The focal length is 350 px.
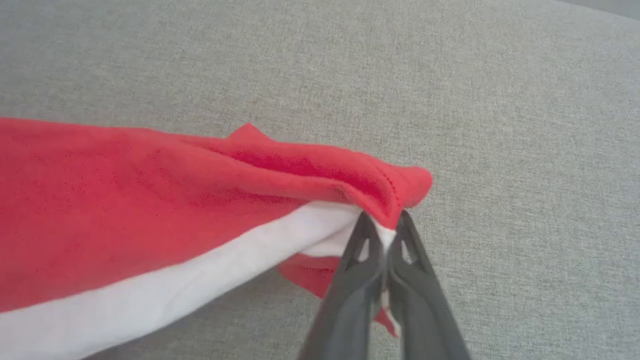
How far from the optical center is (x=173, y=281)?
5.46 inches

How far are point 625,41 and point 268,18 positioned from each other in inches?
11.35

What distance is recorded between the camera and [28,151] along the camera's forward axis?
17.1 centimetres

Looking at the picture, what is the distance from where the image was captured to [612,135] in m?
0.208

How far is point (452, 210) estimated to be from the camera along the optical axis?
0.183m

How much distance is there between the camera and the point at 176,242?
0.145 m

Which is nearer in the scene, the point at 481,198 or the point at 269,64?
the point at 481,198

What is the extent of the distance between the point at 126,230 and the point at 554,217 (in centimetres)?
21.0

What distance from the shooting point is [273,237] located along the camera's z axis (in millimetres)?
133

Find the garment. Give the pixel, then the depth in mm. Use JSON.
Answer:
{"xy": [93, 243], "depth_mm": 150}

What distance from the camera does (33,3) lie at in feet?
0.830

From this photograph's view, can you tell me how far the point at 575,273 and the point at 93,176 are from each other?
0.237 m

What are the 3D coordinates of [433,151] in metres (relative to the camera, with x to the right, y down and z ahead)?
(0.066, -0.017, 0.200)

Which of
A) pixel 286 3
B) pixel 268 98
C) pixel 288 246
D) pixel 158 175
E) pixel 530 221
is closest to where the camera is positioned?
pixel 288 246

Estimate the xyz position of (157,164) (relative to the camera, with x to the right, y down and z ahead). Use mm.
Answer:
(-67, -6, 158)

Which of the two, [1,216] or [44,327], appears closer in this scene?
[44,327]

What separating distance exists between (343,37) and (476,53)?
95 mm

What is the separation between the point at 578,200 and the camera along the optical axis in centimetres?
18.7
